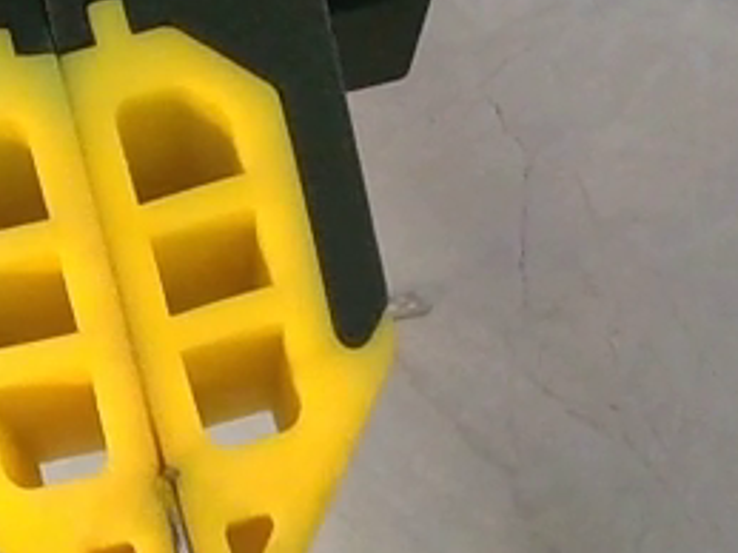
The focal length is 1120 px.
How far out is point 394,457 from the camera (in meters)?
0.296

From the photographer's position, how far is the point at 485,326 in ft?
1.066

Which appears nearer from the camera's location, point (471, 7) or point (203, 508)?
point (203, 508)

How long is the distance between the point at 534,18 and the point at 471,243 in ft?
0.350

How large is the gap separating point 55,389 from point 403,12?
7.9 cm

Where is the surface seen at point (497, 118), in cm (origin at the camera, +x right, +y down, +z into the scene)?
(4.0, -5.1, 37.6)

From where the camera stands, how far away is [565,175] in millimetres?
363

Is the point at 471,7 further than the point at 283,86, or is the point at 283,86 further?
the point at 471,7

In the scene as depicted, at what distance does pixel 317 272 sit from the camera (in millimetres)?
108

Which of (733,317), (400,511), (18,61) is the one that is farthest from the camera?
(733,317)

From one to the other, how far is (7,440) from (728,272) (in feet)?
0.913

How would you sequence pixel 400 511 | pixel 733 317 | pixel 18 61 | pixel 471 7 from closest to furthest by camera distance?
pixel 18 61 < pixel 400 511 < pixel 733 317 < pixel 471 7

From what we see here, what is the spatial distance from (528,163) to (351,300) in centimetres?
26.2

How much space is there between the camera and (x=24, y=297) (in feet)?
0.347

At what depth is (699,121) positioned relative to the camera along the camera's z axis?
38.4cm

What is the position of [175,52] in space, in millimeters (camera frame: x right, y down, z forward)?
(-19, -21, 106)

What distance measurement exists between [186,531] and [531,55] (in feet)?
1.035

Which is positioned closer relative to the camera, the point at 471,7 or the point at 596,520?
the point at 596,520

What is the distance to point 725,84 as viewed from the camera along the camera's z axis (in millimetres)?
396

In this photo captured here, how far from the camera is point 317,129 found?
110 millimetres

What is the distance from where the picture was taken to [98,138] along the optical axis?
104 millimetres

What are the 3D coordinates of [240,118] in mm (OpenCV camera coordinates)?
(-12, -15, 107)

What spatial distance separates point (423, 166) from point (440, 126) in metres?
0.019
